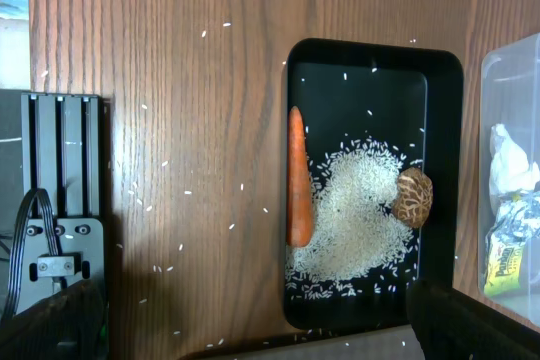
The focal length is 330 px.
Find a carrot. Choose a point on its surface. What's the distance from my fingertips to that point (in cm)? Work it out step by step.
Where the fingertips would meet: pixel (252, 295), depth ≈ 9.5 cm
Carrot: pixel (300, 208), depth ≈ 30.9 cm
Ahead = object depth - fingertip depth = 30.9 - 9.5 = 21.4 cm
Right of the fingertips ≈ 4.3 cm
Down from the fingertips ≈ -0.7 cm
Straight-line distance = sqrt(ahead^2 + right^2 + down^2) = sqrt(21.4^2 + 4.3^2 + (-0.7)^2) = 21.8 cm
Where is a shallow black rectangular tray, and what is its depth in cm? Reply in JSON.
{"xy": [409, 93], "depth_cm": 35.1}
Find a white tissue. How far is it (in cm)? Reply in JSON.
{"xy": [514, 176], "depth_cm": 36.3}
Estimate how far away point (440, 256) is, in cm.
35.3
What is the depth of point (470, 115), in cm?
37.4
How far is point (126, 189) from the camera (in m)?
0.30
